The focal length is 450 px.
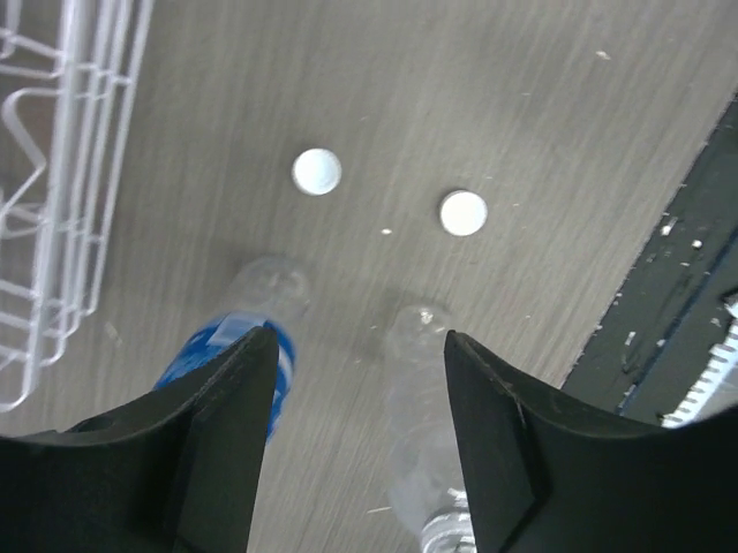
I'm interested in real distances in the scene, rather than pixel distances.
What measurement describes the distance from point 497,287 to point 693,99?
0.18 meters

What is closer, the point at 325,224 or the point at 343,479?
the point at 325,224

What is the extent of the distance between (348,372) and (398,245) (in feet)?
0.39

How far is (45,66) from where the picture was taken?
0.29m

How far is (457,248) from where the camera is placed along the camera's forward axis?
34.6cm

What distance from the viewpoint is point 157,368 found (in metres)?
0.39

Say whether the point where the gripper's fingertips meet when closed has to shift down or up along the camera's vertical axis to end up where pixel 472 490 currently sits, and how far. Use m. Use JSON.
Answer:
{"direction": "down", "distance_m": 0.034}

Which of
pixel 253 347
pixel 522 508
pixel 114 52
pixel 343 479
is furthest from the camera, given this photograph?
pixel 343 479

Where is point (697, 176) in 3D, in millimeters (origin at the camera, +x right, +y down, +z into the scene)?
(238, -74, 326)

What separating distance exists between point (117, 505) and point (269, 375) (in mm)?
76

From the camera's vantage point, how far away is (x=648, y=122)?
312 millimetres

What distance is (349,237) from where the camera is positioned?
34.3 centimetres

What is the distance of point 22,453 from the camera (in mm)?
41

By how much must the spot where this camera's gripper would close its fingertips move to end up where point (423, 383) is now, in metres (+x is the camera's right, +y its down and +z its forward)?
(0.035, 0.043, 0.119)

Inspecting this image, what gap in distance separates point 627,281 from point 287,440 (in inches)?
12.61

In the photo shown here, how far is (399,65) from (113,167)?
21.4 cm

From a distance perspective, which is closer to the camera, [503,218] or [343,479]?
[503,218]

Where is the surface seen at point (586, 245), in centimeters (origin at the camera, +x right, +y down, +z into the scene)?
(16.6, -2.5, 34.5)

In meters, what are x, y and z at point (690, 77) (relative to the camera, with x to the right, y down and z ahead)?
(0.216, -0.136, 0.302)

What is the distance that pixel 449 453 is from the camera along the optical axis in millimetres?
218

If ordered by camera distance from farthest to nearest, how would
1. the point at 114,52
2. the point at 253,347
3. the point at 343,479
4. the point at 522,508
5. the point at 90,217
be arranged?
1. the point at 343,479
2. the point at 90,217
3. the point at 114,52
4. the point at 253,347
5. the point at 522,508

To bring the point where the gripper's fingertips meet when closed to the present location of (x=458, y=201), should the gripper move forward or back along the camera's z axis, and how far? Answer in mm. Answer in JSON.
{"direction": "forward", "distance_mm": 170}

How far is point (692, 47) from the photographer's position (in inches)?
11.61

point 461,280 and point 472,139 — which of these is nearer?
point 472,139

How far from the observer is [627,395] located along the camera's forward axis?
15.44 inches

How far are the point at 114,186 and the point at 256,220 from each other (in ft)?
0.34

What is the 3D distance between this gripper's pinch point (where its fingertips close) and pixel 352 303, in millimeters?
214
